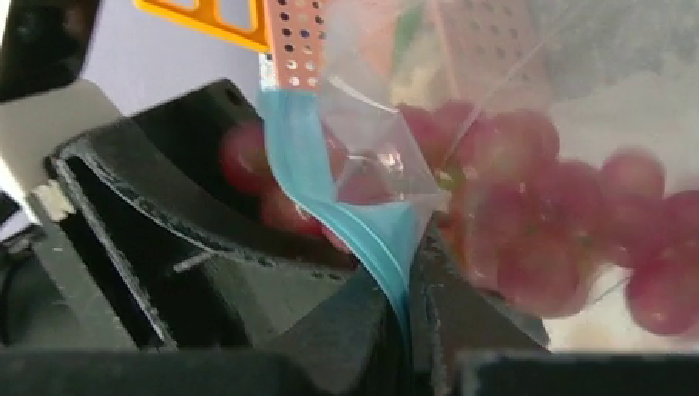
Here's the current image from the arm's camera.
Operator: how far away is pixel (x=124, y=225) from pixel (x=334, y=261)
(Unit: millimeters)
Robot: about 49 millimeters
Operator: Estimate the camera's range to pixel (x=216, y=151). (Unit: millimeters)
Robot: about 208 millimeters
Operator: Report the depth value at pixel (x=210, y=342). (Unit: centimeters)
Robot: about 17.1 centimeters
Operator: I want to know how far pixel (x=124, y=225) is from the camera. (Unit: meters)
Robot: about 0.159 meters
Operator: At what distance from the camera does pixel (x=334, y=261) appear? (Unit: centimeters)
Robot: about 16.2 centimeters
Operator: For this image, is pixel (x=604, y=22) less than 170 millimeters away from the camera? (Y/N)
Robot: N
